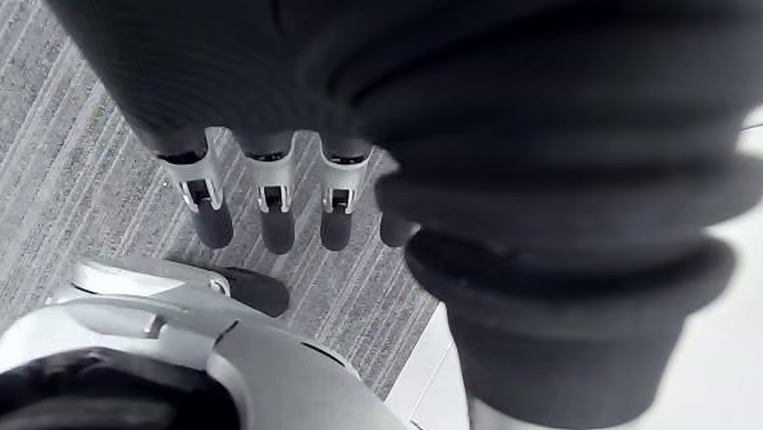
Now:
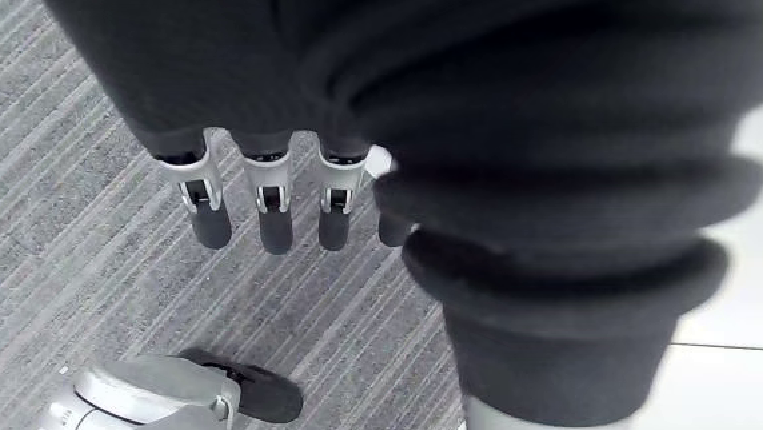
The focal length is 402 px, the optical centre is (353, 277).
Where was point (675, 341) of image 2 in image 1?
hidden
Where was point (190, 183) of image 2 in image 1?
on the gripper
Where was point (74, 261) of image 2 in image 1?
[24, 189]
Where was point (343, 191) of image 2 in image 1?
on the gripper
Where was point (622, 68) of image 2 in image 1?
on the gripper
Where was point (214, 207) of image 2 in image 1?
on the gripper
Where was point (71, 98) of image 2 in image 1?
out of view
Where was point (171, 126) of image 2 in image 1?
on the gripper
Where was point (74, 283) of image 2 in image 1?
[31, 213]
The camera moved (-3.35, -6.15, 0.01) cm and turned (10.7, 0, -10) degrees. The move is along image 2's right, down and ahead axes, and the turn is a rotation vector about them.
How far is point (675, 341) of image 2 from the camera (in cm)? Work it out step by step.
In image 1: hidden, so can't triangulate
Depth by eye ≈ 46.1 cm
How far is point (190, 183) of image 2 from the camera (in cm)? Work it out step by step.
In image 1: it moves with the camera, so can't triangulate
Depth by eye ≈ 15.6 cm
